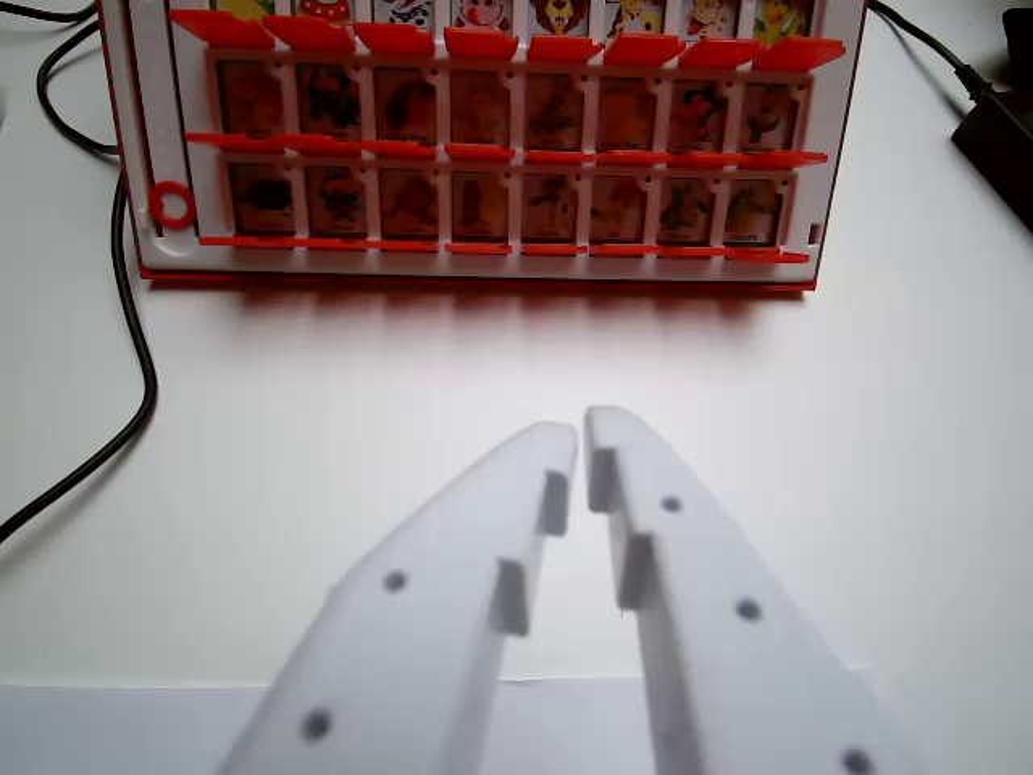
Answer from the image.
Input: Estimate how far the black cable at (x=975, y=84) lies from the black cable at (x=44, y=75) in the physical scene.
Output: 53.9 cm
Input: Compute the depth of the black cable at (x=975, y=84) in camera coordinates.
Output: 33.0 cm
